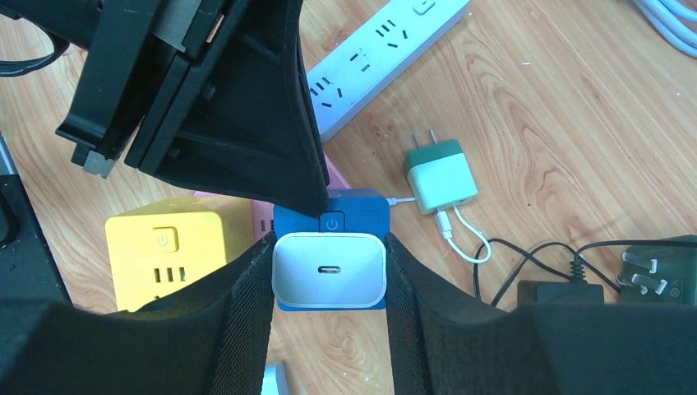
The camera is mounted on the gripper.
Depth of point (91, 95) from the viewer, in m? Somewhere near 0.096 meters.
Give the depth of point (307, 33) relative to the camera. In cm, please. Roughly 30.5 centimeters.
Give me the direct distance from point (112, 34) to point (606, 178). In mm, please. I'd say 328 millimeters.
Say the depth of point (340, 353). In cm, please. Its depth is about 25.6 centimeters.
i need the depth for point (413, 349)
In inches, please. That's 3.0 inches.
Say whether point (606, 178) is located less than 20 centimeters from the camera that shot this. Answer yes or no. no
